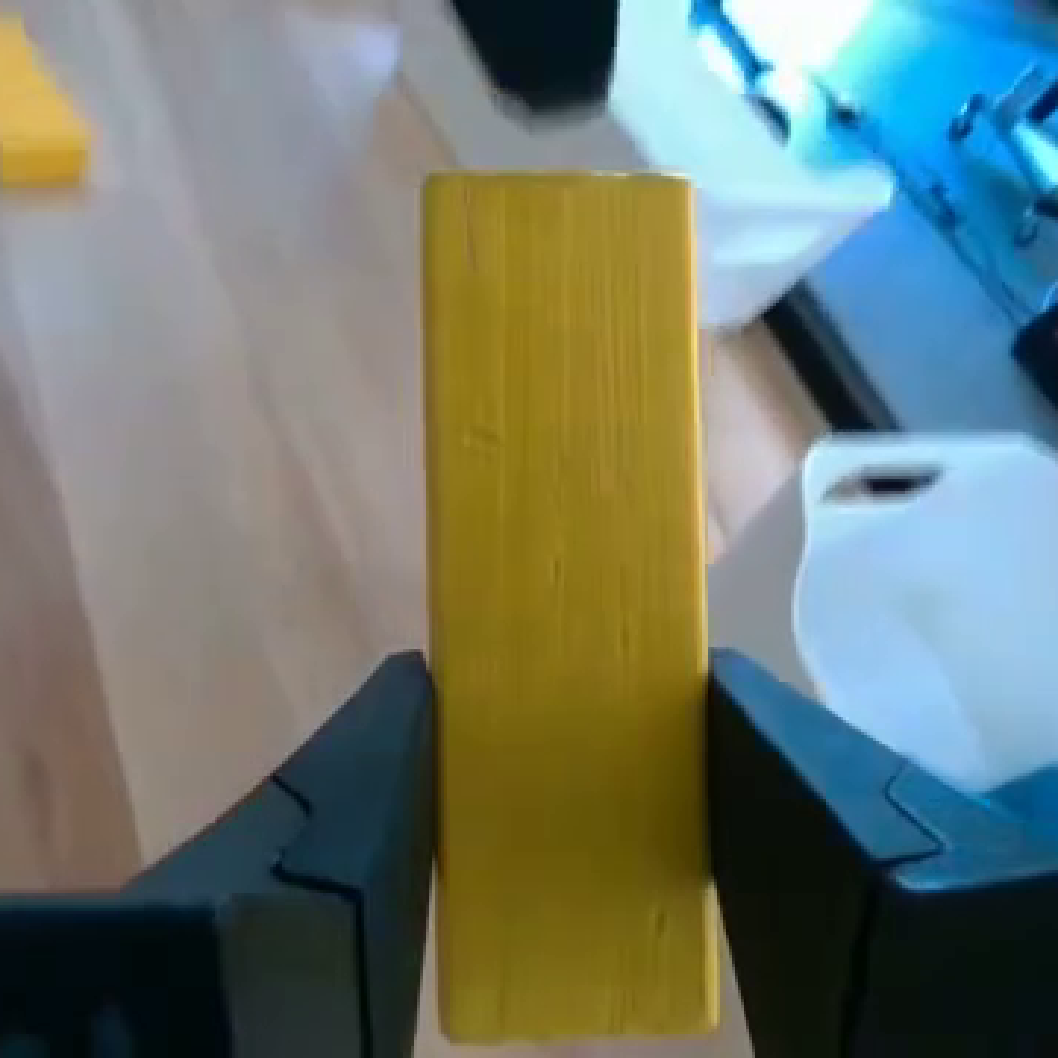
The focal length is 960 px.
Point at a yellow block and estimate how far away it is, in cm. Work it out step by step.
Position in the image: (571, 650)
Opposite edges: (429, 609), (702, 602)
Size in the image = √((702 − 429)² + (609 − 602)²) = 273 px
Real size ≈ 3.0 cm
Depth = focal length × real size / size in the image = 960 × 3.0 / 273 = 10.5 cm
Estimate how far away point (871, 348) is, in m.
2.301
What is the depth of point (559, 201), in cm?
10.5
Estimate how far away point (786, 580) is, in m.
0.265
